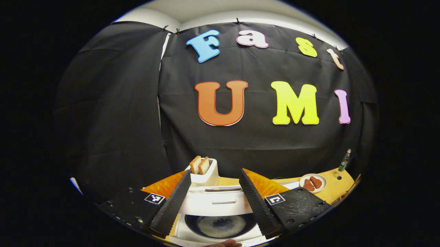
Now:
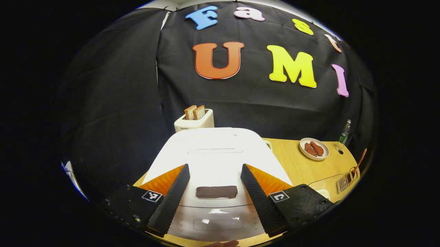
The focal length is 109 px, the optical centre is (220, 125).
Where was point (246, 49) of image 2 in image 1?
[250, 89]
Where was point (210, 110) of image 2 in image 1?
[214, 161]
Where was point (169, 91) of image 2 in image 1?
[172, 134]
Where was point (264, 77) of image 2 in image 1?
[267, 121]
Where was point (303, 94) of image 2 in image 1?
[305, 133]
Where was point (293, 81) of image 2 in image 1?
[296, 121]
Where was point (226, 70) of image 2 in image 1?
[229, 116]
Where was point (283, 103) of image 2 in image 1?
[286, 146]
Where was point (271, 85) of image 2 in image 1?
[274, 129]
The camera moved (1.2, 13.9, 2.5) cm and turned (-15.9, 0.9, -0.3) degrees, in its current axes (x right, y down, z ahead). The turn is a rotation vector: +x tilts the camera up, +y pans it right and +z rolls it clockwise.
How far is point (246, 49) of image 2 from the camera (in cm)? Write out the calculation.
Match in image 1: (250, 89)
Lens distortion: too large to triangulate
Estimated depth ~ 51.4 cm
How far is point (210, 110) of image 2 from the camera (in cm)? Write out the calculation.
Match in image 1: (214, 161)
Lens distortion: too large to triangulate
Estimated depth ~ 56.2 cm
